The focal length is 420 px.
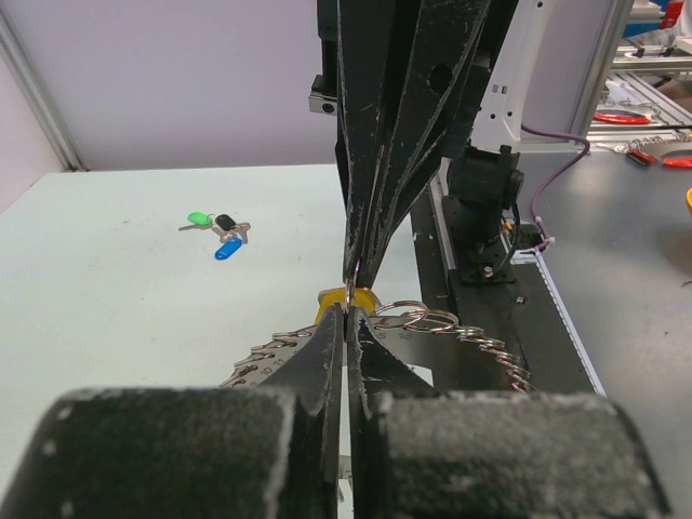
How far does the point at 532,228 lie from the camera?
0.625m

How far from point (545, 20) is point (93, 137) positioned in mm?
844

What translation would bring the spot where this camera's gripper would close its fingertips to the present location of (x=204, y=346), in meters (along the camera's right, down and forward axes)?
(-0.167, 0.080, 0.343)

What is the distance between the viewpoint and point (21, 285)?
581 mm

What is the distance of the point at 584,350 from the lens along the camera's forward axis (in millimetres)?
463

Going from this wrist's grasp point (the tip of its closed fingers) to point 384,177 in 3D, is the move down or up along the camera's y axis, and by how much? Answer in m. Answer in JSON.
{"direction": "up", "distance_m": 0.049}

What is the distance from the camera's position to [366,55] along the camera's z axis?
14.1 centimetres

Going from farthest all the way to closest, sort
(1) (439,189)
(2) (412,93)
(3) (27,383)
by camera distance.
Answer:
(1) (439,189), (3) (27,383), (2) (412,93)

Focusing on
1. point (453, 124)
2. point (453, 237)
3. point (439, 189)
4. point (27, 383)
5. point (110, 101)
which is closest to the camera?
point (453, 124)

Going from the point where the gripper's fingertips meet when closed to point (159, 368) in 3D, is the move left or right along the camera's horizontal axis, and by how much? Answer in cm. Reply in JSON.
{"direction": "left", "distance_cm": 21.1}

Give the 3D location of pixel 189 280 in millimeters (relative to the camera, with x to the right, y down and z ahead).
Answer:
(-219, 24, 577)

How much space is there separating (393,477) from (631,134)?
1.023 m

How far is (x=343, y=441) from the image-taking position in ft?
0.258

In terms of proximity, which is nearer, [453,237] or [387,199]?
[387,199]

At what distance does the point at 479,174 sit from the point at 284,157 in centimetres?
48.0

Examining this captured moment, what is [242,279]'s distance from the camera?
0.575 m

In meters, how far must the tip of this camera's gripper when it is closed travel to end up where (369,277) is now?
0.024

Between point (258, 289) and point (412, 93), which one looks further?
point (258, 289)

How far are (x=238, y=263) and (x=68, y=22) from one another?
539 millimetres

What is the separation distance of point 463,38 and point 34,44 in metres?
0.908

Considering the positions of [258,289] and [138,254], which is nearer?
[258,289]

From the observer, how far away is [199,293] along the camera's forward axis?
55.8 centimetres

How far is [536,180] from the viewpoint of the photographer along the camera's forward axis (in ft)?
2.394

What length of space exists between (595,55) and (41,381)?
3.119ft

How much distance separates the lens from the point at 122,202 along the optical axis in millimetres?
731

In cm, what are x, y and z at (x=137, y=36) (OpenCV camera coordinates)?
(-37.0, -39.6, 73.1)

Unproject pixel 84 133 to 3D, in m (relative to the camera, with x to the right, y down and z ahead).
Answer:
(-0.541, -0.264, 0.855)
